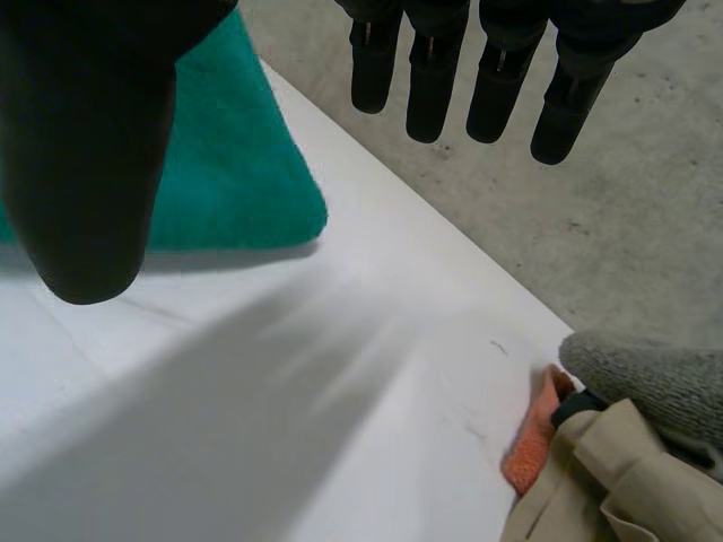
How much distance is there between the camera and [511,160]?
0.607 meters

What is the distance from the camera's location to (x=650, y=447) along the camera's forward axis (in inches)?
8.66

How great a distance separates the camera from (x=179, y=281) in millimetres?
247

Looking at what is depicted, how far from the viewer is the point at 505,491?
26.6 centimetres

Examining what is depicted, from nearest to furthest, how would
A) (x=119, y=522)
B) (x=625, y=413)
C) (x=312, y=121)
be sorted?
(x=119, y=522), (x=625, y=413), (x=312, y=121)

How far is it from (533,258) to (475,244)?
84 millimetres

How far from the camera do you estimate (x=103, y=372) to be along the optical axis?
185 millimetres

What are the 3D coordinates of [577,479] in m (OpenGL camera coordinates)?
(0.126, -0.121, -0.252)

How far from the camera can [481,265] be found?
58.8cm

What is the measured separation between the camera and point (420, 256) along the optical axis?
1.548 ft

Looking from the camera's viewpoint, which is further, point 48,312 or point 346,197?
point 346,197

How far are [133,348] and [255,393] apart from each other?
0.198ft

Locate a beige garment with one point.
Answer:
(610, 487)

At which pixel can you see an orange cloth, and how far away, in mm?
(531, 446), 280 mm

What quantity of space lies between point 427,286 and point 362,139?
338mm

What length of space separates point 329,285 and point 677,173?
0.480 meters

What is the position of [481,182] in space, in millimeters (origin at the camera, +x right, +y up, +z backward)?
(176, 120, -630)

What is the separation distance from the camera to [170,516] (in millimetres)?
159

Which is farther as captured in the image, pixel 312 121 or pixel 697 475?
pixel 312 121
